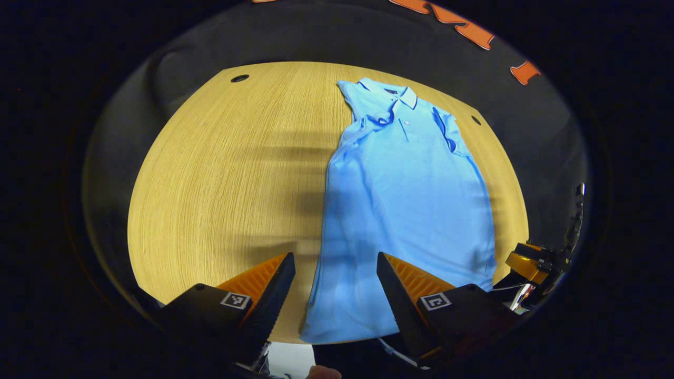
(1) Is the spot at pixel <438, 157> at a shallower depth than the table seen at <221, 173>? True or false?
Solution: false
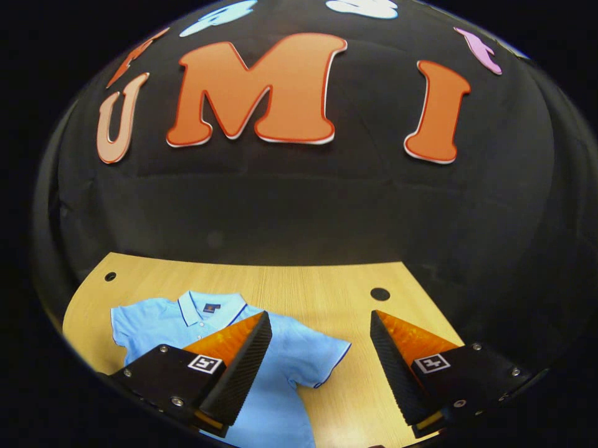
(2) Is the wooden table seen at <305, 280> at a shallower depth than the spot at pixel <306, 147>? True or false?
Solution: false
